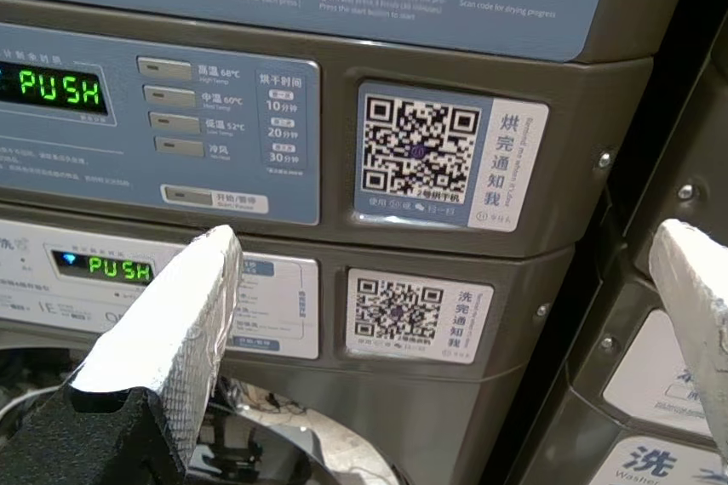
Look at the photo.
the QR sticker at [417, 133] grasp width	2.4 inches
